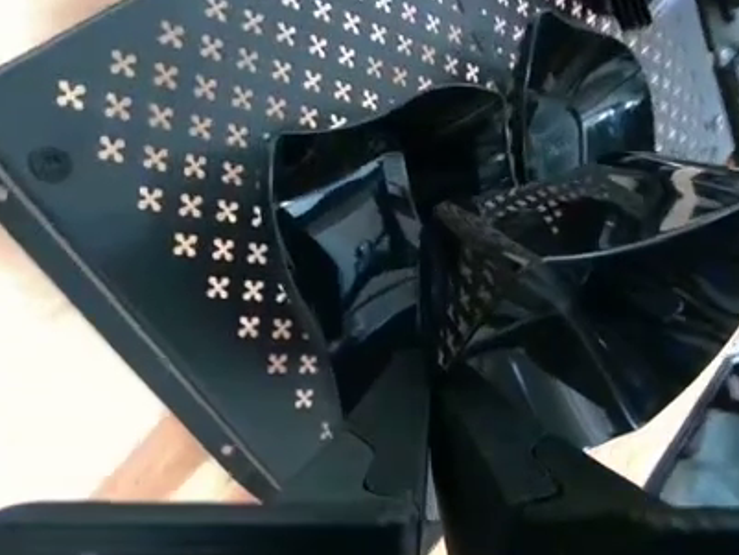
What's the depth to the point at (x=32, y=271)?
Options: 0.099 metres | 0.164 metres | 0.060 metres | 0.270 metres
0.270 metres
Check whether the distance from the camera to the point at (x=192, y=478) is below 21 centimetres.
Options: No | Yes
No
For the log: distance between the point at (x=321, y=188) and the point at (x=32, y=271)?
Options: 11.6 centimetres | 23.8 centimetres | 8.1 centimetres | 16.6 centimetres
16.6 centimetres
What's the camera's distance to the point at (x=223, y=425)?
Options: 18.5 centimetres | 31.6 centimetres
18.5 centimetres
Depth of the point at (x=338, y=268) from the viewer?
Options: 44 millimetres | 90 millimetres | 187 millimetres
187 millimetres
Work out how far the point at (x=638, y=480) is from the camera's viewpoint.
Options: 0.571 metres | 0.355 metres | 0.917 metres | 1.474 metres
0.571 metres
